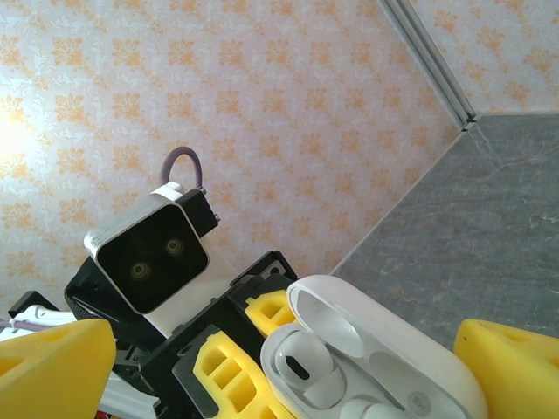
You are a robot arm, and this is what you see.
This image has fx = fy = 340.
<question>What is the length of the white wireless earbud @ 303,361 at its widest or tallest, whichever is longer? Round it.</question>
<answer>0.02 metres</answer>
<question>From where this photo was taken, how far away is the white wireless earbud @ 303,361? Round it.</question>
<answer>0.10 metres</answer>
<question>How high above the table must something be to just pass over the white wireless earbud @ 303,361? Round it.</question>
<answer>0.38 metres</answer>
